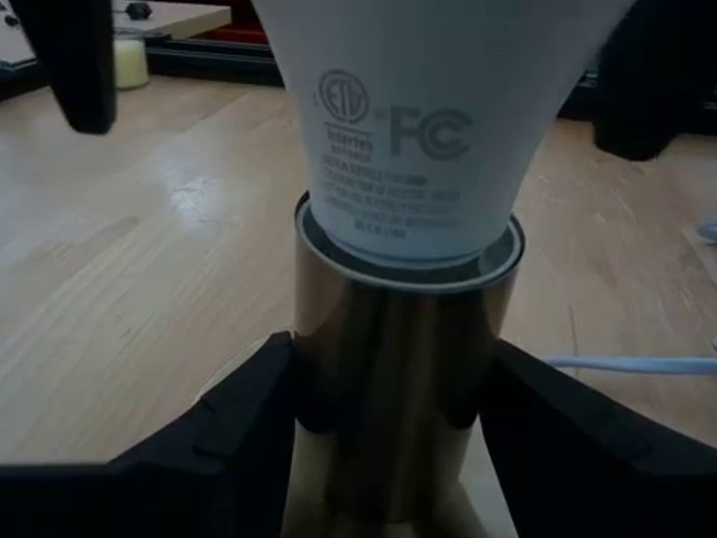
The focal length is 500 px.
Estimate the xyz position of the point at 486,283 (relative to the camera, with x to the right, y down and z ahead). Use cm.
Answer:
(1.9, 0.2, 7.4)

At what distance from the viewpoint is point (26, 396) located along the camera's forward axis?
0.144 metres

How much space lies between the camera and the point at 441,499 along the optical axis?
4.30 inches

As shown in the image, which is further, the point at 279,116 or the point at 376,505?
the point at 279,116

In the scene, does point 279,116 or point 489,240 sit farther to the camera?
point 279,116

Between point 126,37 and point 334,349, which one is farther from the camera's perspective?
point 126,37

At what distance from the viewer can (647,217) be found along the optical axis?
265 mm

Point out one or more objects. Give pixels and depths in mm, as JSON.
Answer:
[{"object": "socket", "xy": [402, 369], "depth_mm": 80}]

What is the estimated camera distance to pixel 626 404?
0.156m

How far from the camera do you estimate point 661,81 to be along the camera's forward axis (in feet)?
0.259

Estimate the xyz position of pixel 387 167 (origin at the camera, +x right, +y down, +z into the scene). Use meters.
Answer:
(0.004, -0.013, 0.062)

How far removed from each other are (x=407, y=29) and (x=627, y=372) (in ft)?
0.500

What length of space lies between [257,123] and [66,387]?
26.0 cm

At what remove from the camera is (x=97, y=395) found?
0.480 feet

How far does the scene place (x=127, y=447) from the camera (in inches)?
5.22

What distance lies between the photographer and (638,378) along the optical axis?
0.166 meters

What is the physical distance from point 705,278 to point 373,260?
0.685 feet

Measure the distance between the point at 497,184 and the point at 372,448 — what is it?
54 mm
